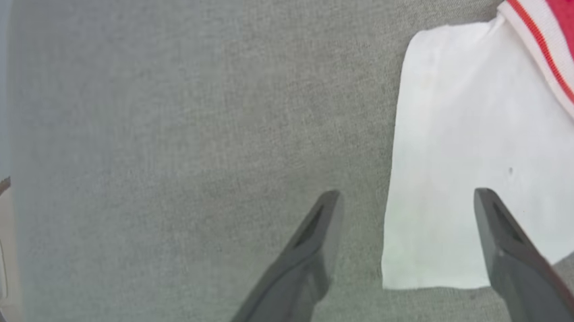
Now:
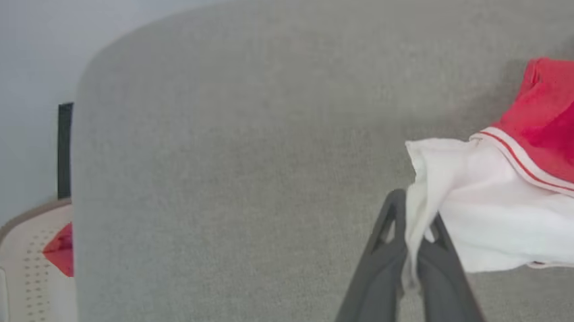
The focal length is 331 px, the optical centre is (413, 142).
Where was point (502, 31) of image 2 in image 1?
out of view
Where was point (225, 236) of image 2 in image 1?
[164, 149]
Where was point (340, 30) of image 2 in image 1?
out of view
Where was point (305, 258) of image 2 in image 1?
[270, 172]
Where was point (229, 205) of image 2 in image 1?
[168, 106]
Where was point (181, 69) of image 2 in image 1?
out of view
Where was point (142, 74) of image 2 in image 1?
out of view
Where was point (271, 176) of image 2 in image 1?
[221, 61]
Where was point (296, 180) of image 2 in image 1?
[254, 62]
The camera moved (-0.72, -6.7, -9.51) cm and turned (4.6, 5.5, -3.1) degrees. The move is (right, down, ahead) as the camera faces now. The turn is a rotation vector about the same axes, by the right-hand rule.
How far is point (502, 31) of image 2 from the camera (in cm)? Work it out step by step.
Match in image 1: out of view, so can't triangulate
Estimated depth ≈ 30.4 cm
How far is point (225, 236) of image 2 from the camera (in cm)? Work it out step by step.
Match in image 1: (164, 149)
Lens distortion: too large to triangulate
Estimated depth ≈ 26.5 cm
